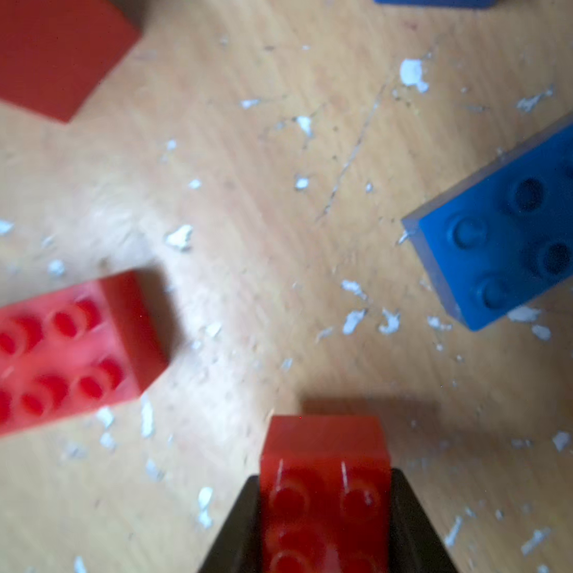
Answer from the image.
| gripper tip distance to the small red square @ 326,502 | 1.4 cm |
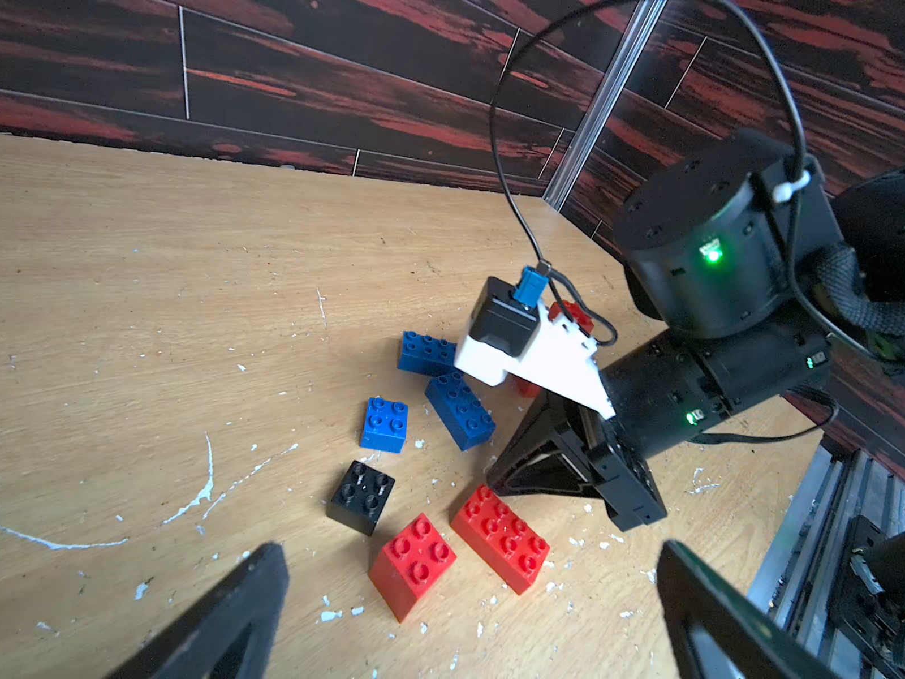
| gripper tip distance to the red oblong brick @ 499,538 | 17.8 cm |
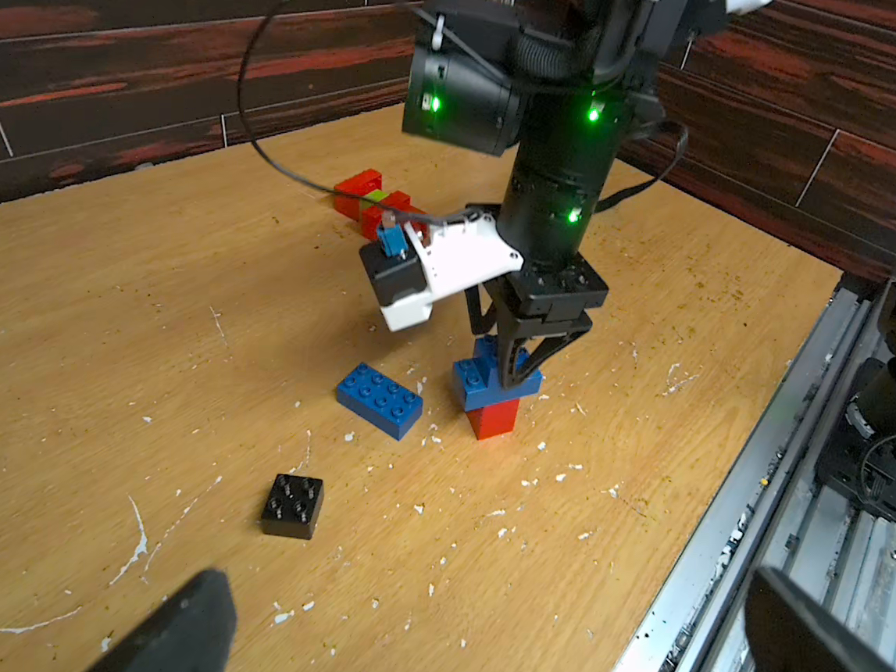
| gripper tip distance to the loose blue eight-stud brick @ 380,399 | 32.8 cm |
